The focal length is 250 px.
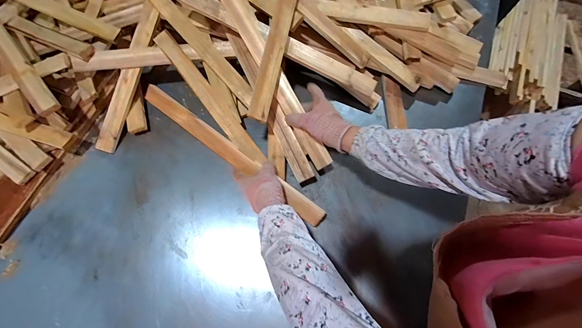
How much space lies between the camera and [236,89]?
598mm

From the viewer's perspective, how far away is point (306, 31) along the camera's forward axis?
2.141ft

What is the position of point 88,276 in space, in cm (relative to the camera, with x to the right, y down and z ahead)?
(-41.0, 22.8, 51.5)

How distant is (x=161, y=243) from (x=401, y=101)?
2.199 feet

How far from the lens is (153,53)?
1.966 ft

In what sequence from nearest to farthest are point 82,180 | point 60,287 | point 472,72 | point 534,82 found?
point 60,287, point 82,180, point 472,72, point 534,82

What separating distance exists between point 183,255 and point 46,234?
293 mm

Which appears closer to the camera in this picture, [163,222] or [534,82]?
[163,222]

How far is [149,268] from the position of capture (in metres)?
0.53

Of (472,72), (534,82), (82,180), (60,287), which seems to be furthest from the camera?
(534,82)

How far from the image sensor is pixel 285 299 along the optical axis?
0.34m

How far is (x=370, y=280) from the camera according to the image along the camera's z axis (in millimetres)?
522

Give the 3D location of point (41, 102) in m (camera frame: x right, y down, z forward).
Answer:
(-0.508, -0.125, 0.519)

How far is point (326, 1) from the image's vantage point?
0.63 m

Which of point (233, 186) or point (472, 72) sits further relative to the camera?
point (472, 72)

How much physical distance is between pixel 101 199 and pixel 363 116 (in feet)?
2.16

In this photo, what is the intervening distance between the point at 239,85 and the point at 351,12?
32.8cm

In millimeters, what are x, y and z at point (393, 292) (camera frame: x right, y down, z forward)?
(204, 254, 506)

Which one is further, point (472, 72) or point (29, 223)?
point (472, 72)

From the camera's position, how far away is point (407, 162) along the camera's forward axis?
0.41m

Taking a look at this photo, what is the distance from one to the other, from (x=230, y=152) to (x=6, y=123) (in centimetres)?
50.9

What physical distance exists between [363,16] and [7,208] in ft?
3.02

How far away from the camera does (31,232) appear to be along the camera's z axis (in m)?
0.54
